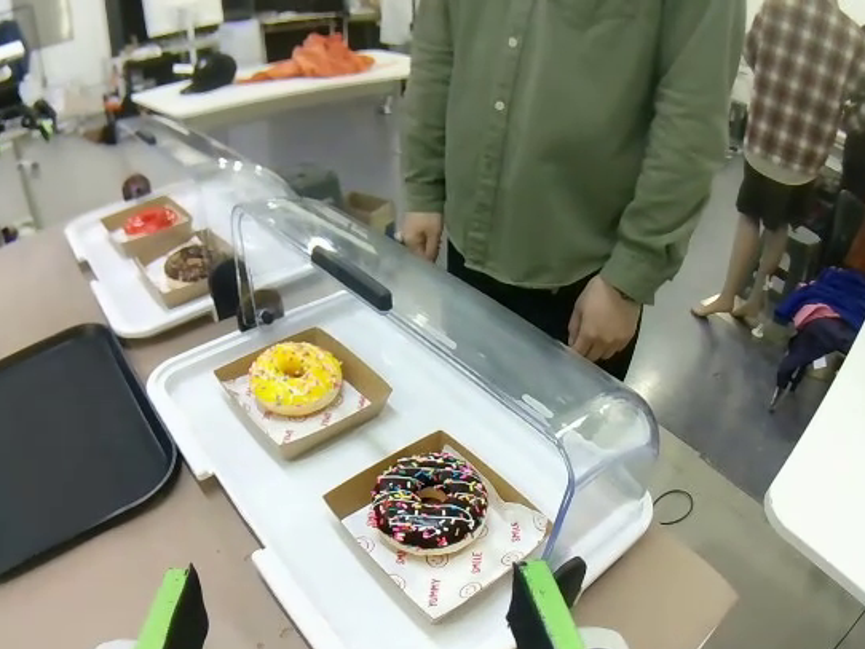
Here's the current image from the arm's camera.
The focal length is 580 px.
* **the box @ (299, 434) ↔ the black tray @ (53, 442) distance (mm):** 277
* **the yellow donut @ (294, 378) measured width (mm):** 92
